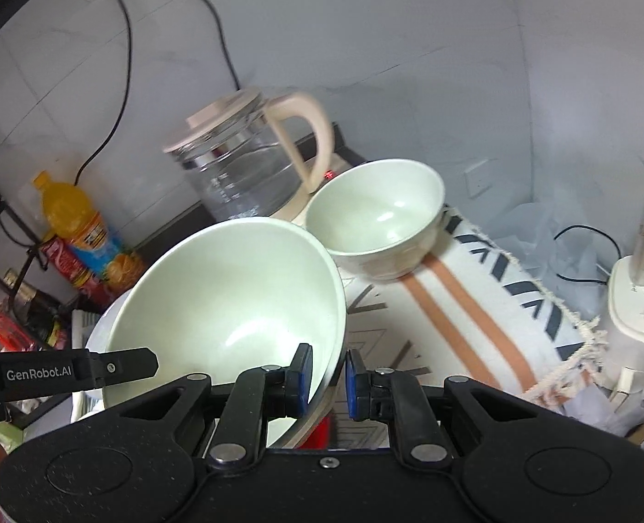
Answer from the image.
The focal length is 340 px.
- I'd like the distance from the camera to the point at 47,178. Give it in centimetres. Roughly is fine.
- approximately 40 centimetres
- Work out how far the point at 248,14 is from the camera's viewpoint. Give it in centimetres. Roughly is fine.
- approximately 44 centimetres
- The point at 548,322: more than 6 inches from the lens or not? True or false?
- true
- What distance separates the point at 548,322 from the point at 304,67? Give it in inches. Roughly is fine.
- approximately 21 inches
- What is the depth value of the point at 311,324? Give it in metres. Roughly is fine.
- approximately 0.19 metres
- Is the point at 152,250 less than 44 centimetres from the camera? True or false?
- false
